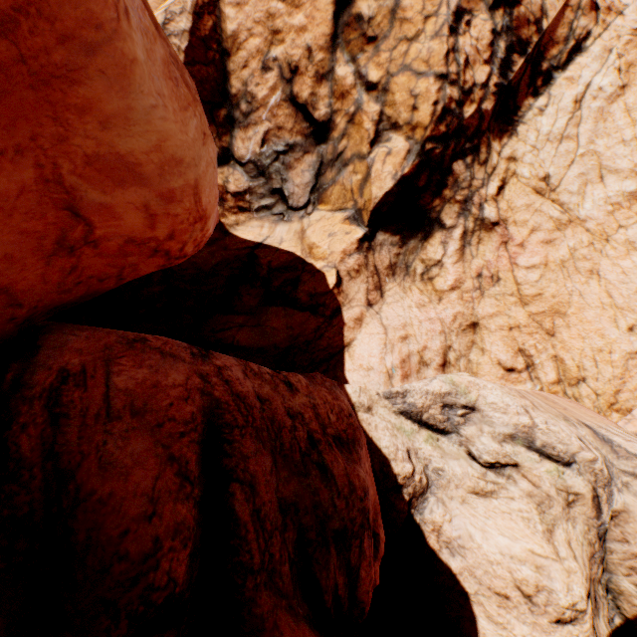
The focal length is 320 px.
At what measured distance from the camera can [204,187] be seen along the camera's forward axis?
5758mm

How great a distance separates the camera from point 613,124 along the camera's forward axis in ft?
44.9

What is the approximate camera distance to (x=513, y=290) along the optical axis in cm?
1291

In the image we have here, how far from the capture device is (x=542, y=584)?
269 inches

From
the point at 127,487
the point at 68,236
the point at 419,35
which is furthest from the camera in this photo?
the point at 419,35

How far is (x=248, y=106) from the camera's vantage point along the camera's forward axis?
14.3 metres

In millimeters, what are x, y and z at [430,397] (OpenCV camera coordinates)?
(3167, 2238, 9008)

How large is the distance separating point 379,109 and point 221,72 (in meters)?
7.28

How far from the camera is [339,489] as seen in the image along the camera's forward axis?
508 cm

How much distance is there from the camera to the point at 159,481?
3586mm

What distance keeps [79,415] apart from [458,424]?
874cm

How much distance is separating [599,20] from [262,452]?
828 inches

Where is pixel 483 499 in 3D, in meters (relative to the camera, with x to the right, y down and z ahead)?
(4.19, 4.60, 8.11)

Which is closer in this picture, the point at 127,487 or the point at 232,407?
the point at 127,487

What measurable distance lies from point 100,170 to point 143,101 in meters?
0.97

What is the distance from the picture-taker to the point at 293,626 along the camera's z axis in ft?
12.8

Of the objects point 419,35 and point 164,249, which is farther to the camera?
point 419,35

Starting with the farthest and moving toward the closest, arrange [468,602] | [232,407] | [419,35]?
1. [419,35]
2. [468,602]
3. [232,407]

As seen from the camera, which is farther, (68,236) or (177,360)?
(177,360)

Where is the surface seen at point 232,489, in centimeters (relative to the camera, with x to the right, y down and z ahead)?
(-113, 224, 418)

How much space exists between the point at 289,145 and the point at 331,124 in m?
2.13

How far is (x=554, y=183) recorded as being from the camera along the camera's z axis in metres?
13.7

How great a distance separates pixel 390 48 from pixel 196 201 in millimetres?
11174
